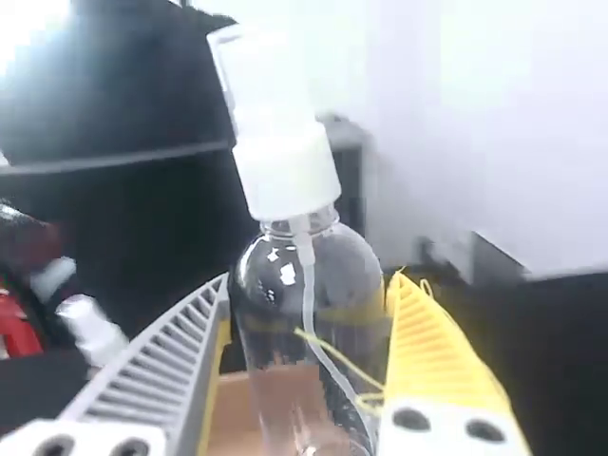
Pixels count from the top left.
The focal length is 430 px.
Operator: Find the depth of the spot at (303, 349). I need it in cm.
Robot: 11.3 cm
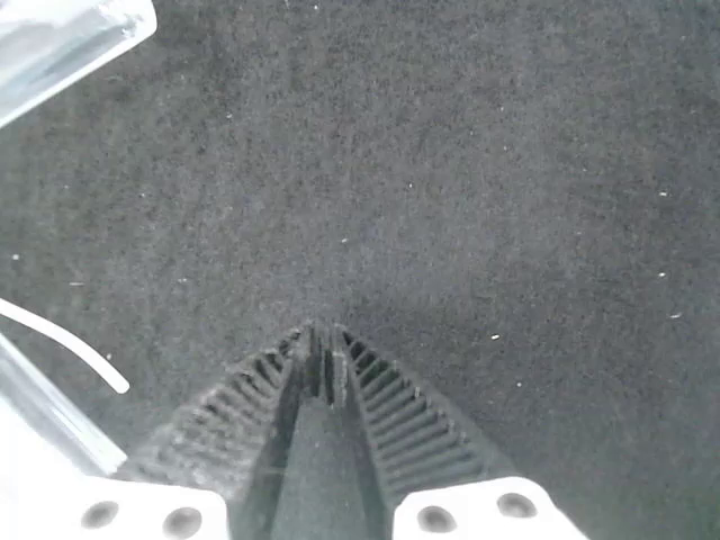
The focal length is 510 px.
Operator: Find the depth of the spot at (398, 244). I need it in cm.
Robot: 15.2 cm
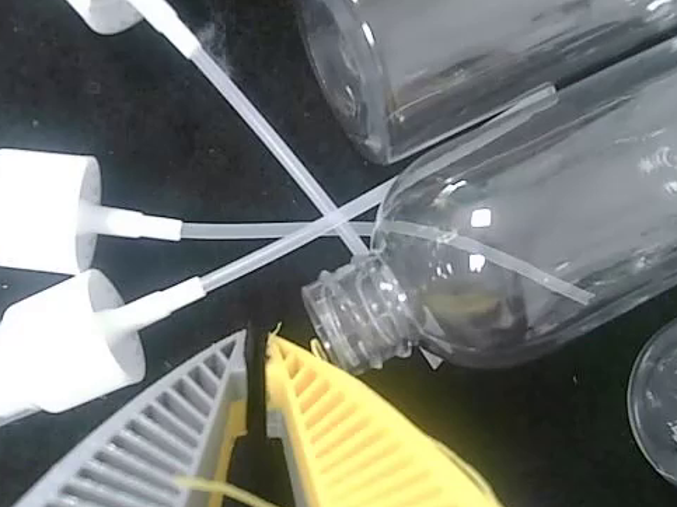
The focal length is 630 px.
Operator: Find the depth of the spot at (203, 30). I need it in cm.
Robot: 18.5 cm
